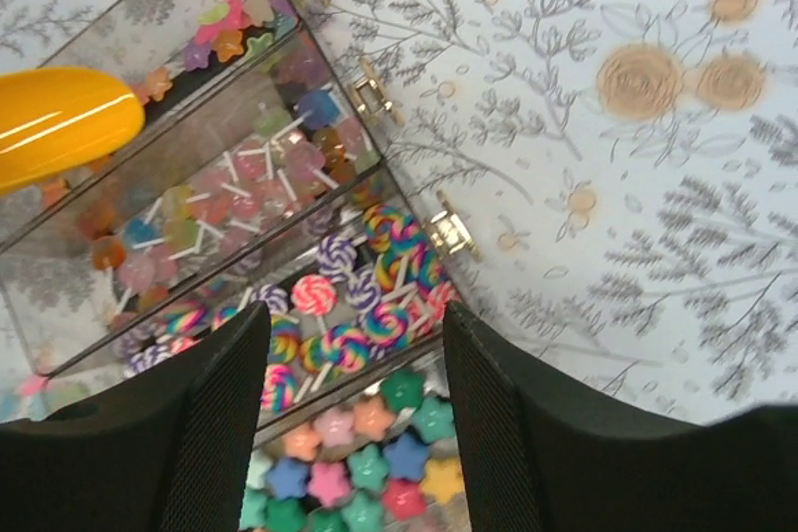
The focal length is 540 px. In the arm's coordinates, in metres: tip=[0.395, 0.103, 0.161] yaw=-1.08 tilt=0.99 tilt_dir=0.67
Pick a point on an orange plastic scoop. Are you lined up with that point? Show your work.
Orange plastic scoop: at (4, 133)
Going straight down, the gripper lands at: (426, 303)
Gap right in the image ≈ -0.211 m
Gap up in the image ≈ 0.088 m
Image right, in the arm's axes = (cos(yaw), sin(yaw)) = (cos(-1.08), sin(-1.08)) = (0.471, -0.882)
Image up, in the arm's axes = (-sin(yaw), cos(yaw)) = (0.882, 0.471)
Move = gap right * image right + gap up * image up = -0.211 * (0.471, -0.882) + 0.088 * (0.882, 0.471) = (-0.022, 0.228) m
Goal = tip + move = (0.395, 0.103) + (-0.022, 0.228) = (0.373, 0.331) m
Distance to move = sqrt((-0.022)^2 + 0.228^2) = 0.229 m
Lined up (within 0.02 m)? 0.229 >= 0.02, so no
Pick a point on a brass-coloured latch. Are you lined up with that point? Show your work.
Brass-coloured latch: at (449, 233)
Going straight down, the gripper lands at: (426, 303)
Gap right in the image ≈ 0.011 m
Gap up in the image ≈ 0.036 m
Image right, in the arm's axes = (cos(yaw), sin(yaw)) = (cos(-1.08), sin(-1.08)) = (0.471, -0.882)
Image up, in the arm's axes = (-sin(yaw), cos(yaw)) = (0.882, 0.471)
Move = gap right * image right + gap up * image up = 0.011 * (0.471, -0.882) + 0.036 * (0.882, 0.471) = (0.037, 0.007) m
Goal = tip + move = (0.395, 0.103) + (0.037, 0.007) = (0.432, 0.110) m
Distance to move = sqrt(0.037^2 + 0.007^2) = 0.038 m
Lined up (within 0.02 m)? 0.038 >= 0.02, so no
